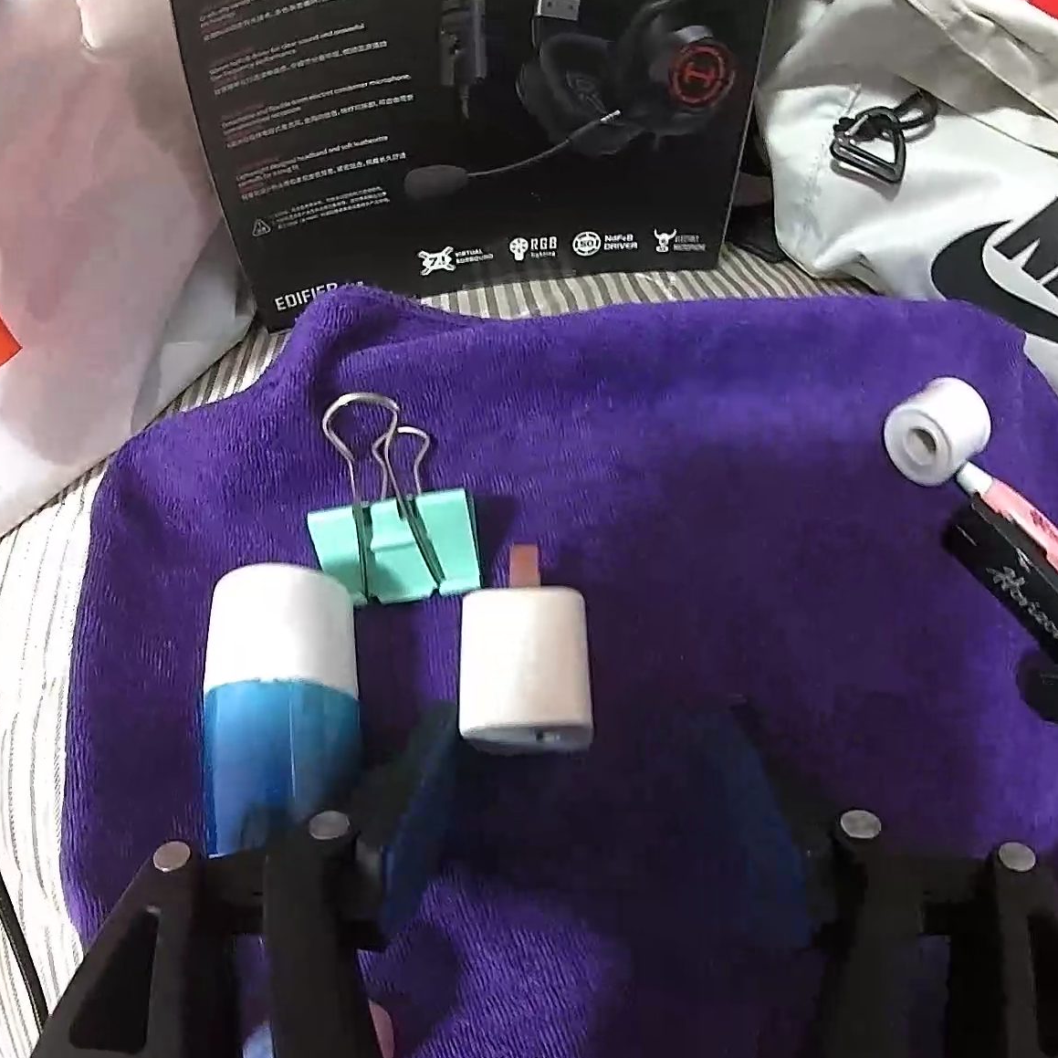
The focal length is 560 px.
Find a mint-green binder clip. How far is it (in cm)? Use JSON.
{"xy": [392, 548], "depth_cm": 13.1}
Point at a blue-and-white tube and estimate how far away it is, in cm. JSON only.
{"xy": [278, 662], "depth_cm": 9.7}
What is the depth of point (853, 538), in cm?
15.5
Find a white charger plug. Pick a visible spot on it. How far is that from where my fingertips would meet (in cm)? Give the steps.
Where the fingertips would meet: pixel (592, 718), depth ≈ 13.1 cm
White charger plug: pixel (525, 666), depth ≈ 10.6 cm
Forward = object depth - fingertip depth = 10.6 - 13.1 = -2.5 cm
Right of the fingertips ≈ -1.3 cm
Down from the fingertips ≈ -1.7 cm
Total distance = √(forward² + right² + down²) = √((-2.5)² + (-1.3)² + (-1.7)²) = 3.3 cm
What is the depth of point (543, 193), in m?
0.182
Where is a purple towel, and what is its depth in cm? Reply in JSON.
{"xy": [694, 452], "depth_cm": 16.7}
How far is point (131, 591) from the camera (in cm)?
11.3
